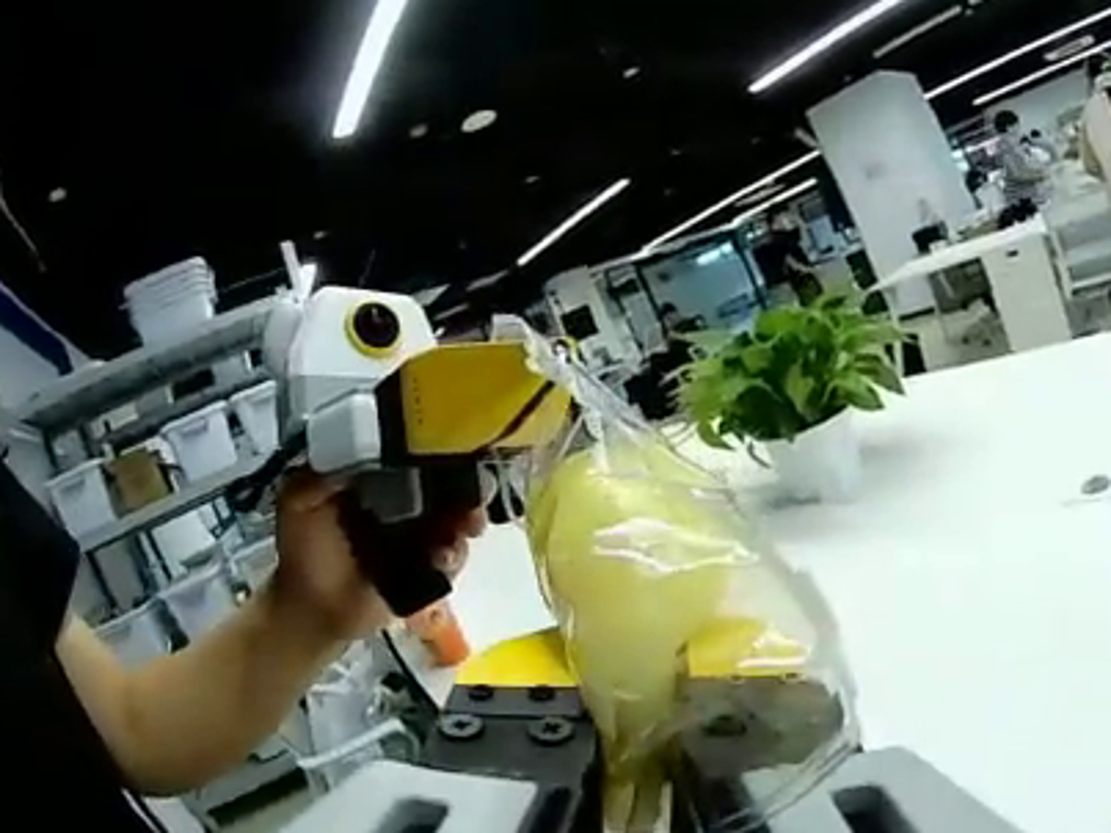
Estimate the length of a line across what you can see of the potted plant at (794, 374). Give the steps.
Physical span ≈ 27.3 cm
Edge pixels: (756, 454), (833, 295)
Span in pixels = √((833 - 756)² + (454 - 295)²) = 177 px
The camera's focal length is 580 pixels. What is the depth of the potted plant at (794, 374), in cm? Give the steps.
Depth = focal length · physical span / span in pixels = 580 · 27.3 / 177 = 89.5 cm
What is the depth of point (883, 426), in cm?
104.8
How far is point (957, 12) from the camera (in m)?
3.865
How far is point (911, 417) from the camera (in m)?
1.017
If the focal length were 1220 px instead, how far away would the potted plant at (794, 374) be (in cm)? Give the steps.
Depth = focal length · physical span / span in pixels = 1220 · 27.3 / 177 = 188.2 cm
